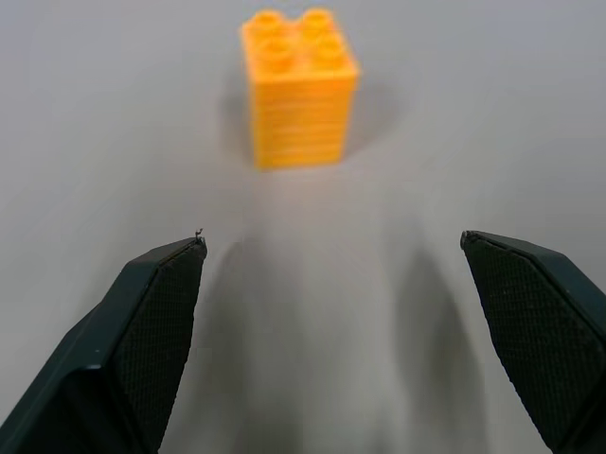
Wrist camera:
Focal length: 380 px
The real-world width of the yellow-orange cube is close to 0.03 metres.
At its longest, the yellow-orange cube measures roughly 0.05 metres.
